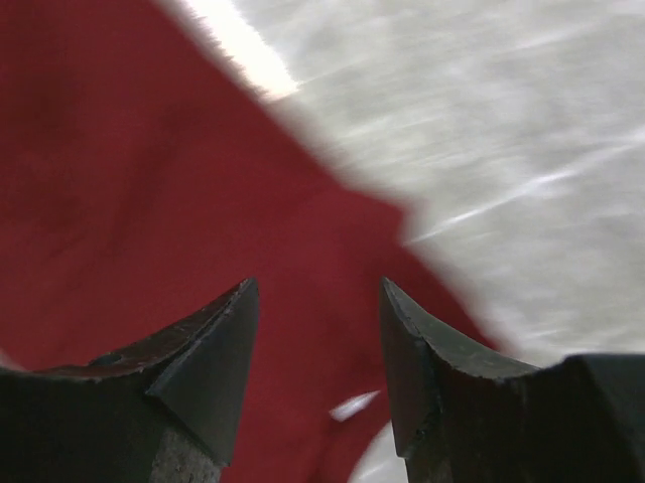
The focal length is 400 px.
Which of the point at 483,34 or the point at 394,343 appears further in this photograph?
the point at 483,34

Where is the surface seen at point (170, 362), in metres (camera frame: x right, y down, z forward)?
(-0.030, 0.023, 0.074)

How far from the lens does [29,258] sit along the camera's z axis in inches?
8.46

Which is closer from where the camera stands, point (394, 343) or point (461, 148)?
point (394, 343)

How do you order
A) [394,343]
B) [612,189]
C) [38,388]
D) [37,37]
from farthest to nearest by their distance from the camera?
[612,189] → [37,37] → [394,343] → [38,388]

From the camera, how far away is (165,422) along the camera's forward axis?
0.068 meters

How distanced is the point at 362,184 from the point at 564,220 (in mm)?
130

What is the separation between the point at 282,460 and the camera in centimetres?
25.7

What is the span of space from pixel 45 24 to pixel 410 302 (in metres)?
0.235

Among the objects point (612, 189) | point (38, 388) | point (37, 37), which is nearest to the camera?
point (38, 388)

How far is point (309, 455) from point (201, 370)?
0.675ft

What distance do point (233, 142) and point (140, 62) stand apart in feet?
0.210

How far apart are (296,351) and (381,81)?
16.6cm

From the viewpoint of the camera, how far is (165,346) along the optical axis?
3.32 inches

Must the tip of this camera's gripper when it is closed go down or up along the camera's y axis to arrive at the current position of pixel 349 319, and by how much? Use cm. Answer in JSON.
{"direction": "down", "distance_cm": 3.0}

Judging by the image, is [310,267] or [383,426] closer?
[310,267]

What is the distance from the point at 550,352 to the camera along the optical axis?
26.5cm

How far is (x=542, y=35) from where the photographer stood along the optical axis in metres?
0.222

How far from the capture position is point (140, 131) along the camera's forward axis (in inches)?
8.35

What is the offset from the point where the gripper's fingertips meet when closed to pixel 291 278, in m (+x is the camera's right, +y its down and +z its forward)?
(-0.017, 0.004, 0.083)

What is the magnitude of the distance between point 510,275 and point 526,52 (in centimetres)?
13.3

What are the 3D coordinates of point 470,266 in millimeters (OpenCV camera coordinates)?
(88, 17, 250)

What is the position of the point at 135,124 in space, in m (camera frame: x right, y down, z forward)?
(-0.105, -0.062, 0.213)

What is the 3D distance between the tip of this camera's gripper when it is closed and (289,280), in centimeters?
8.5

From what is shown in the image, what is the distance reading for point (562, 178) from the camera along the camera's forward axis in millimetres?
240

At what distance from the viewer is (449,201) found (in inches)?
9.49

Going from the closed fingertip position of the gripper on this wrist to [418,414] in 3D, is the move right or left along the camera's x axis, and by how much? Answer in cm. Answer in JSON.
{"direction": "right", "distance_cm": 2.3}
